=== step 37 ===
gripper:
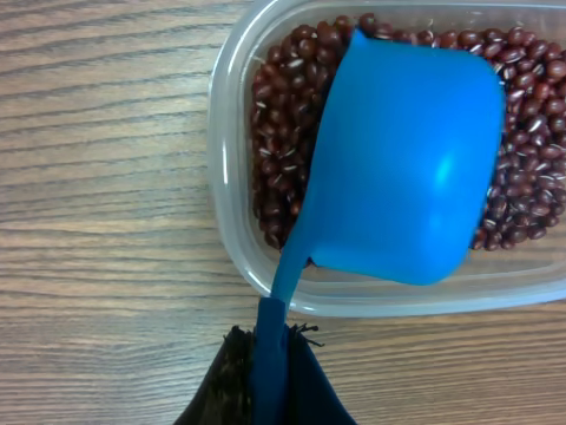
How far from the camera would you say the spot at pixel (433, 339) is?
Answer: 9.1 in
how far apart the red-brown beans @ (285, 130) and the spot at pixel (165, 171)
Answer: 2.8 in
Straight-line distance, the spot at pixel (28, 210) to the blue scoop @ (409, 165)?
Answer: 7.2 in
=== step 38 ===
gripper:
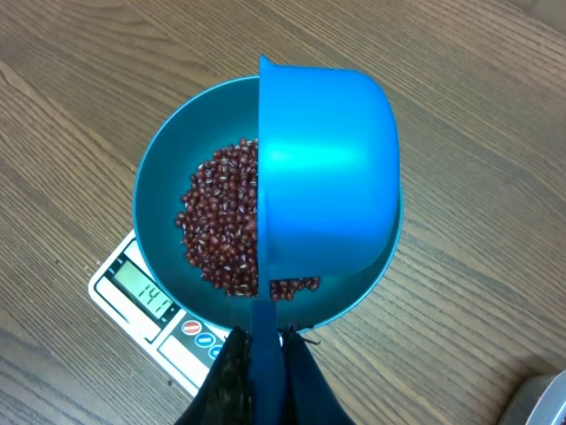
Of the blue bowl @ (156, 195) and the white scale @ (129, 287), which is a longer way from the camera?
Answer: The white scale
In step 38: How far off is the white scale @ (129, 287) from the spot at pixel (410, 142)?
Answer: 11.0 in
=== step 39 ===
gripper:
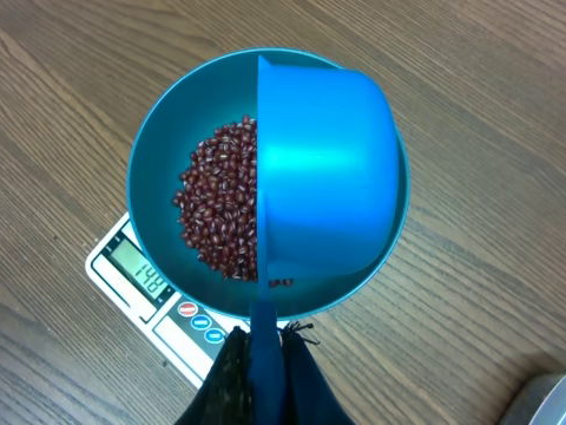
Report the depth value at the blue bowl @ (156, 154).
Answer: 9.8 in
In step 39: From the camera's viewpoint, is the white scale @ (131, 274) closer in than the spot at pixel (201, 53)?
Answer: Yep
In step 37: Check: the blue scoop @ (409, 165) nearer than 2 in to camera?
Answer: Nope
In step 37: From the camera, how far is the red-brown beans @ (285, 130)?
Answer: 6.1 in
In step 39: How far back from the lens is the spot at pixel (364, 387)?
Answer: 11.7 in
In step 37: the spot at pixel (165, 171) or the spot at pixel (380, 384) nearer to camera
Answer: The spot at pixel (165, 171)
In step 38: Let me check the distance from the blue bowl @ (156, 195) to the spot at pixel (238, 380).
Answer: 8.3 in
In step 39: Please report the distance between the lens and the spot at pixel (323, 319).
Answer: 12.1 in
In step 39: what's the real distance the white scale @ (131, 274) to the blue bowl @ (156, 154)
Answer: 4.3 in
